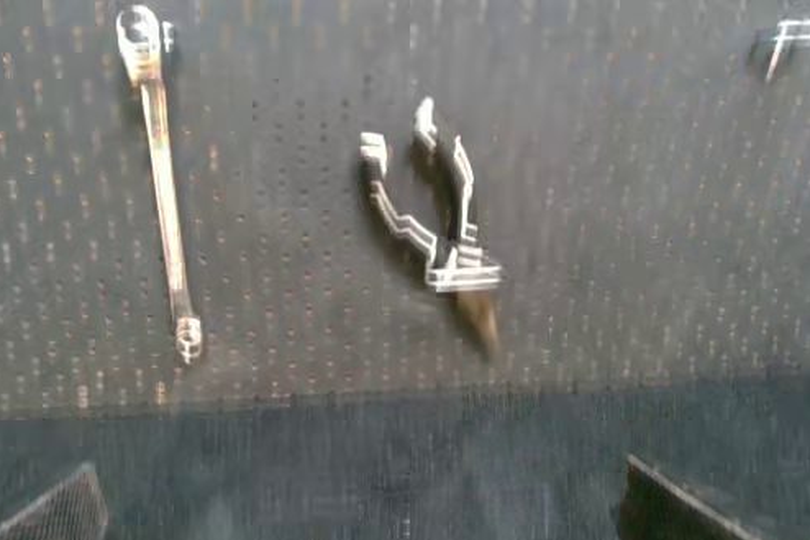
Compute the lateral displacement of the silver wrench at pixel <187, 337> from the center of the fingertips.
12.1 cm to the left

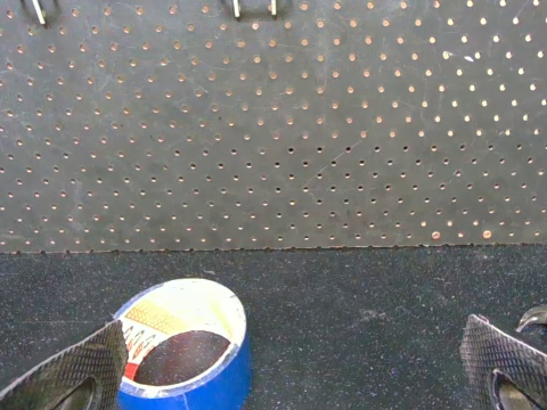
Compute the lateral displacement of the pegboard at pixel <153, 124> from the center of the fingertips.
13.1 cm to the left

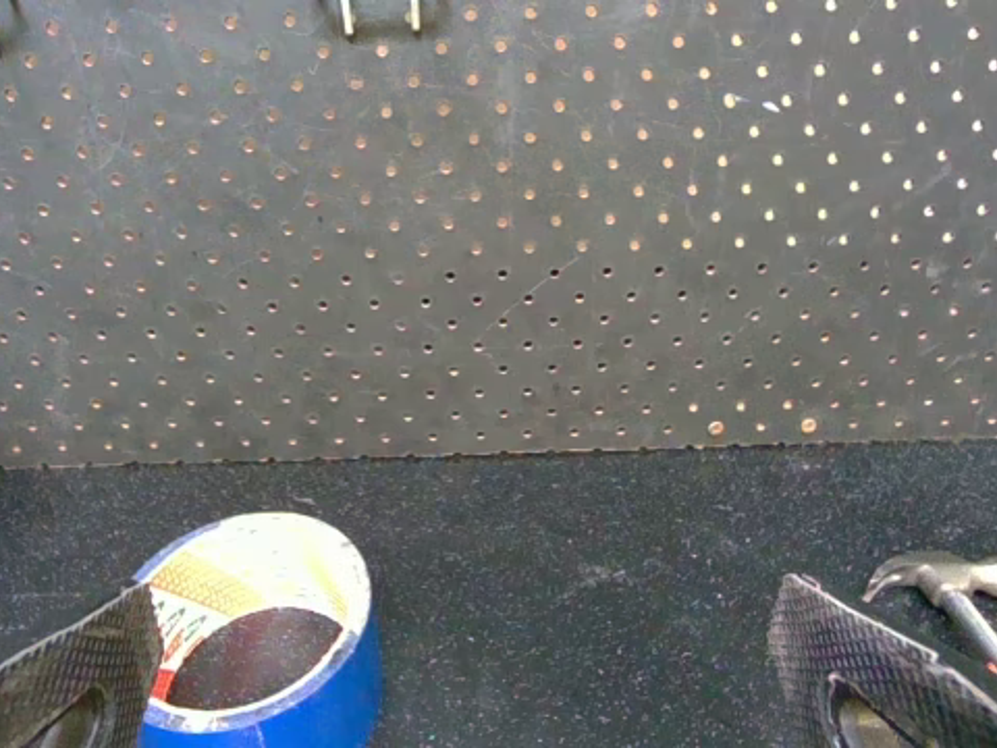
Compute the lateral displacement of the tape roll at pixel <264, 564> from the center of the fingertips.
8.7 cm to the left

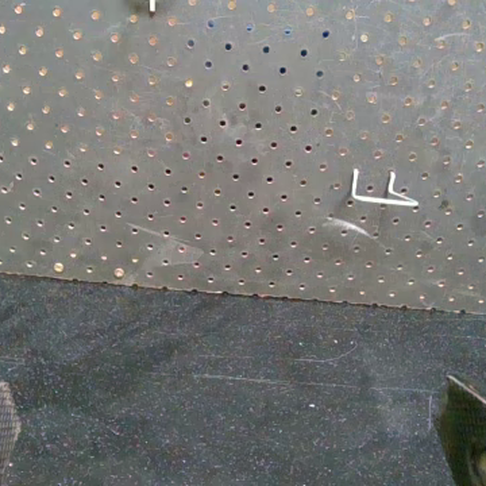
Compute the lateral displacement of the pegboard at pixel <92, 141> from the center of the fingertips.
11.0 cm to the left

